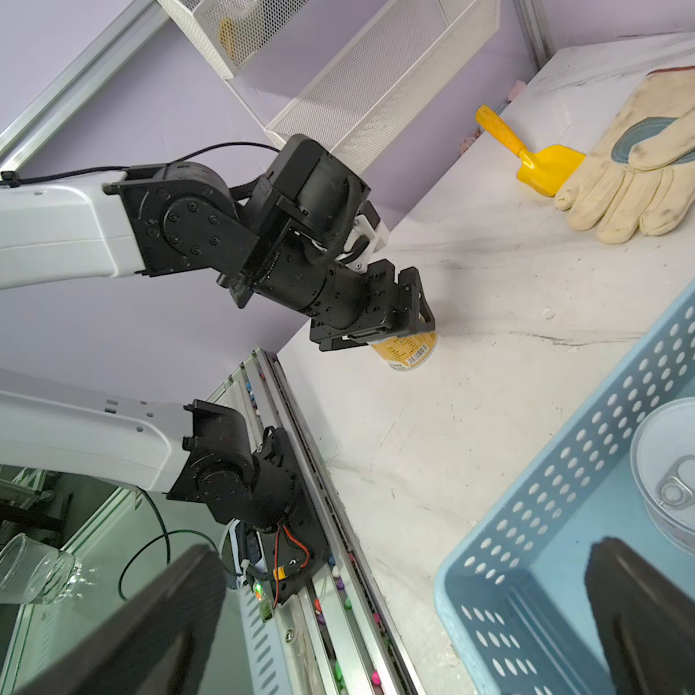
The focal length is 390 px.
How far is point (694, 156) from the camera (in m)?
0.389
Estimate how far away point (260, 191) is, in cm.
29.2
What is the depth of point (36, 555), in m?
0.597
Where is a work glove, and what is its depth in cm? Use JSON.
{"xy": [637, 182], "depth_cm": 41.3}
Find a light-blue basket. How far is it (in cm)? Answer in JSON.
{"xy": [509, 587], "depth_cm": 28.5}
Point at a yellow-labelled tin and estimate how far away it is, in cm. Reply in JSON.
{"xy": [405, 353], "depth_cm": 45.0}
